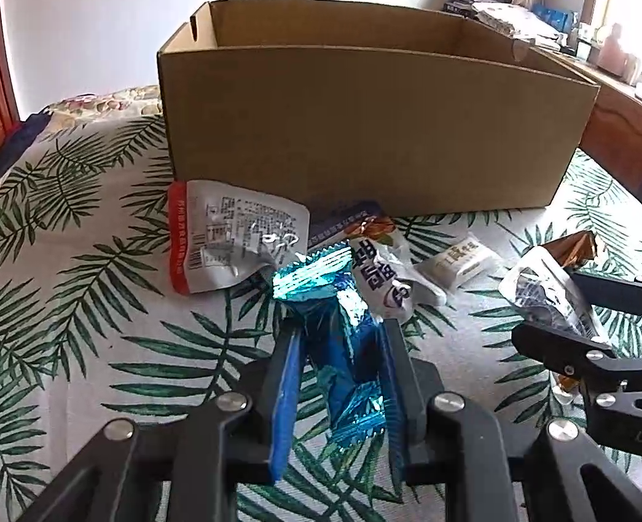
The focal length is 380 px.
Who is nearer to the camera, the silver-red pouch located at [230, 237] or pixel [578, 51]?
That would be the silver-red pouch located at [230, 237].
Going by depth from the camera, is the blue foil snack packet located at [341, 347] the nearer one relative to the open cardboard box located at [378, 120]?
Yes
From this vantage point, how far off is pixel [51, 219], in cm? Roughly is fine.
Its depth is about 24 cm.
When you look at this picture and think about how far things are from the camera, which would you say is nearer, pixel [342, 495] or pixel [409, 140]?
The closer one is pixel [342, 495].
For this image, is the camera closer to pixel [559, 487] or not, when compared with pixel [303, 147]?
Yes
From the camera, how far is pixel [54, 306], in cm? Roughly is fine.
Looks like 19 cm.
